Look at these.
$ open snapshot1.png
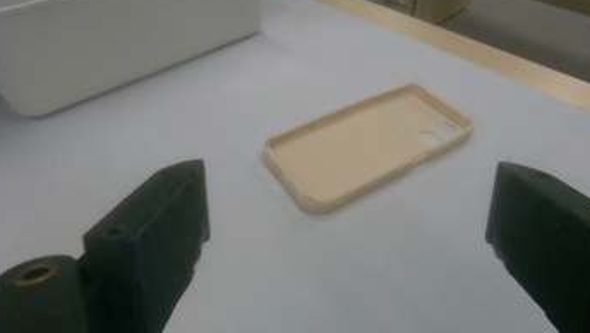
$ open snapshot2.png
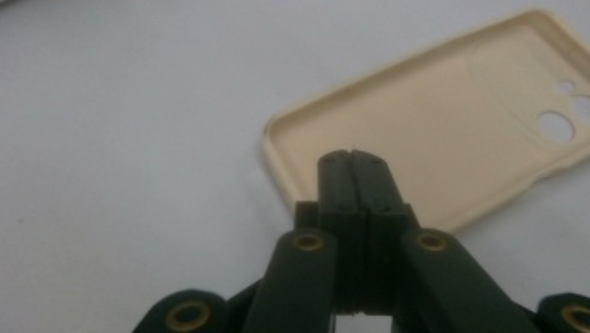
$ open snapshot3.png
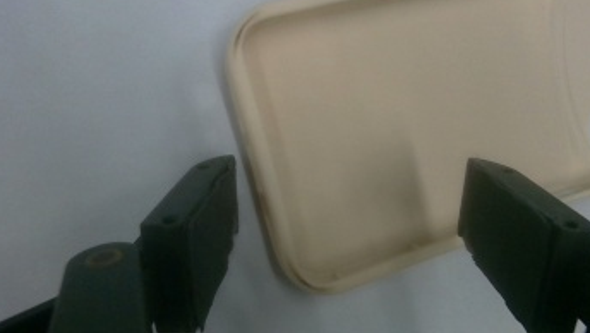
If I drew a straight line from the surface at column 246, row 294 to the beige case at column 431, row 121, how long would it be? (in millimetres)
78
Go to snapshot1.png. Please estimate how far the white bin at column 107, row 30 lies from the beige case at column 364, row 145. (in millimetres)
241
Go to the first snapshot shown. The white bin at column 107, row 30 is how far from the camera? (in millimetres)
325
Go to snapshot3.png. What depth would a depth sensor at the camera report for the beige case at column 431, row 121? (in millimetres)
117
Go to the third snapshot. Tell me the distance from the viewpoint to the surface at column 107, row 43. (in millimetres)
98
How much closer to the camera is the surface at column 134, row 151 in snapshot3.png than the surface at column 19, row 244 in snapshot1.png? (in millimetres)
144
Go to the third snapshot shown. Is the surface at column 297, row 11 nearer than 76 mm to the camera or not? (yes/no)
No.
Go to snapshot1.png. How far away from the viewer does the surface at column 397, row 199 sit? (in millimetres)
263
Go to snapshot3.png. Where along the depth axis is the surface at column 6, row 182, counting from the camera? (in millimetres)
97
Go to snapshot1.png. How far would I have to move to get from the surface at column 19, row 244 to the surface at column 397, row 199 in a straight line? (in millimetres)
249
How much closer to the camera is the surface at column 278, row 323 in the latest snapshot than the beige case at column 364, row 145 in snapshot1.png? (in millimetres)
188
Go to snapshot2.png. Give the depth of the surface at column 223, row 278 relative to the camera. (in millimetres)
148
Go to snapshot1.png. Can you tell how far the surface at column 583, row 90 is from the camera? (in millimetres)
395
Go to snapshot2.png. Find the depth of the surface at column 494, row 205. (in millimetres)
152
